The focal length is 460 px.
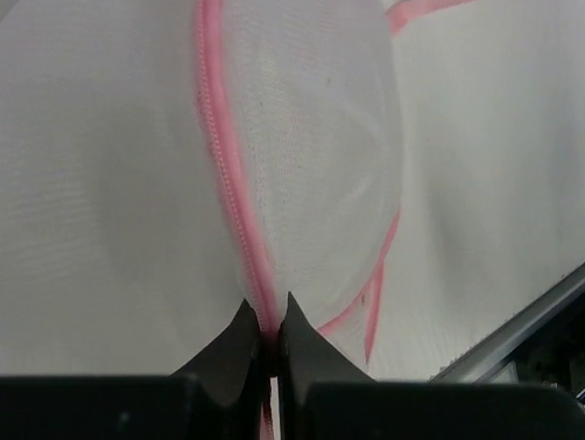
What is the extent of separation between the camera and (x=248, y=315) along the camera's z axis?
0.12 meters

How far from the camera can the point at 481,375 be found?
29.2 cm

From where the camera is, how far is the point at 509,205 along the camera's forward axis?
0.28m

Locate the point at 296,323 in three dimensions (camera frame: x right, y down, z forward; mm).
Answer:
(1, 26, 112)

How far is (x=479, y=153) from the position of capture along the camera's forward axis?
0.850 ft

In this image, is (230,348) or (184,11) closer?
(230,348)

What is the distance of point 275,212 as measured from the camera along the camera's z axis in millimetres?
196

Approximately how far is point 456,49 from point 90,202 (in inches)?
7.51

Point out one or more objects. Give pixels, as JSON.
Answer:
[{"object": "mesh bag", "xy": [114, 197]}]

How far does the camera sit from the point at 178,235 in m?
0.18

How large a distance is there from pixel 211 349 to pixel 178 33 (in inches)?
4.87

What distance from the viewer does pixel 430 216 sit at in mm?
249

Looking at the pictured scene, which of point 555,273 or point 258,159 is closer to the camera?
point 258,159

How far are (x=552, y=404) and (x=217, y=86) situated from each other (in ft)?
0.54

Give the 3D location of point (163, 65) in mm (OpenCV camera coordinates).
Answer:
(-47, -56, 168)

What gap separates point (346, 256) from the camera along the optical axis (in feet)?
0.71

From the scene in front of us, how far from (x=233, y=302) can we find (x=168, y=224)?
0.142 feet

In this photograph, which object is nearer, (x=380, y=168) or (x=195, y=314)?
(x=195, y=314)
